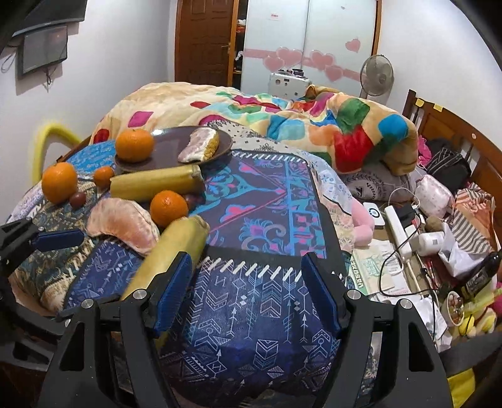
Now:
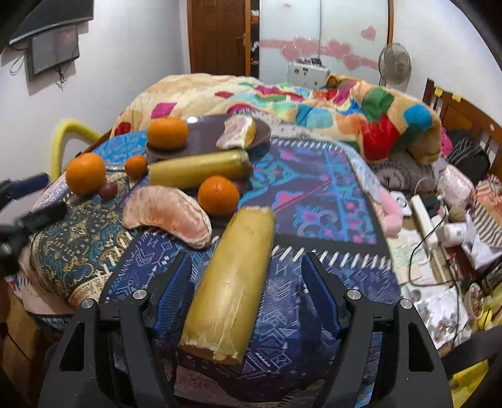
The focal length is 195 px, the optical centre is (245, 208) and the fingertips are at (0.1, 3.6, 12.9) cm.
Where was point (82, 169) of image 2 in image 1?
[56, 177]
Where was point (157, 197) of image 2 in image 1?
[115, 209]
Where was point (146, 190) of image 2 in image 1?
[107, 201]
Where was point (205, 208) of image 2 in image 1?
[156, 220]
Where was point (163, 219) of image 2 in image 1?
[118, 229]
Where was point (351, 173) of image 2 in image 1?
[311, 185]
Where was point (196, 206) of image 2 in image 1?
[147, 219]
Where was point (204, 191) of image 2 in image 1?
[154, 205]
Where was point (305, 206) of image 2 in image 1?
[254, 220]
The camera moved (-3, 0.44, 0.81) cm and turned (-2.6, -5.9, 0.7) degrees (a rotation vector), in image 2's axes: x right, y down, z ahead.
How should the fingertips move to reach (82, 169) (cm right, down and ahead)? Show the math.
In image 1: (56, 177)
Lens distortion: too large to triangulate
Depth ≈ 18.2 cm
Right of the camera ≈ -21.0 cm
Down from the camera ≈ -5.1 cm
Offset = (right, down, depth) − fingertips = (-21.0, -5.1, 18.2) − (0.1, 3.6, 12.9) = (-21.1, -8.7, 5.3) cm
Between the fingers? no
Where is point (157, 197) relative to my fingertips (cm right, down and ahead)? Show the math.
In image 1: (115, 209)
Lens distortion: too large to triangulate
Depth ≈ 16.3 cm
Right of the camera ≈ -7.9 cm
Down from the camera ≈ -1.0 cm
Offset = (right, down, depth) − fingertips = (-7.9, -1.0, 16.3) − (0.1, 3.6, 12.9) = (-8.0, -4.6, 3.4) cm
Between the fingers? no
